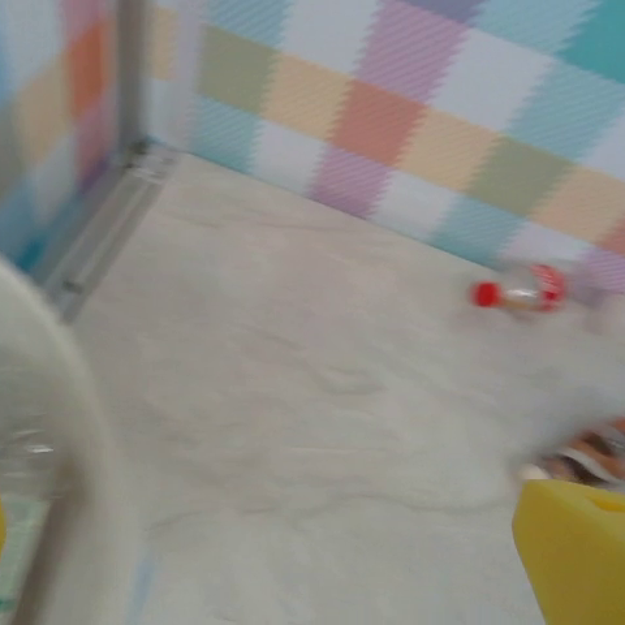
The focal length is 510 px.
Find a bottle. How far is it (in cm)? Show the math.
Pixel: (531, 287)
Opposite edges: (474, 287), (565, 287)
Apparent size = 565 - 474 = 91 px
True size ≈ 10.3 cm
Distance = focal length × true size / apparent size = 510 × 10.3 / 91 = 57.7 cm
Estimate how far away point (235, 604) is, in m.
0.403
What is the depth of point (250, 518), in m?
0.441
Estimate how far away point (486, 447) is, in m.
0.526
